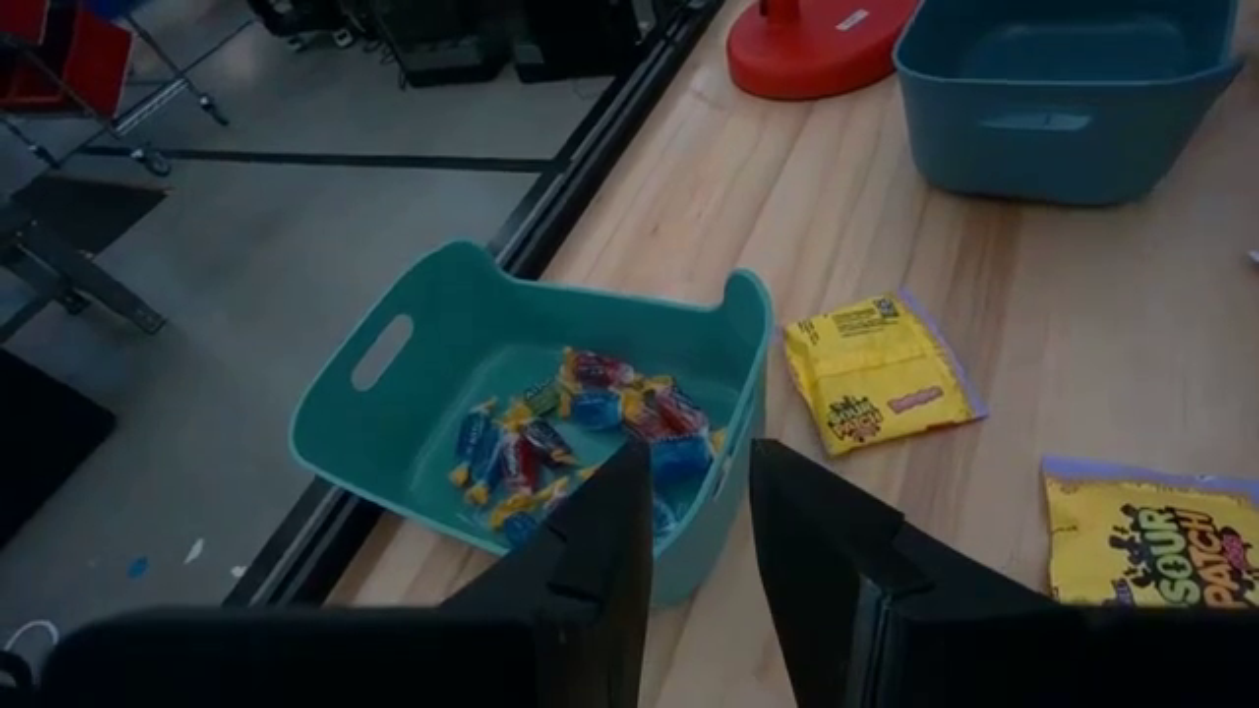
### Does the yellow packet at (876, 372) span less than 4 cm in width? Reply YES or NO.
NO

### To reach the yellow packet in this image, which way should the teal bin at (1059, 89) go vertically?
down

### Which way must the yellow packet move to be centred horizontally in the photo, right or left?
left

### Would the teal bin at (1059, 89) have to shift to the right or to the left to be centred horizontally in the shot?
left

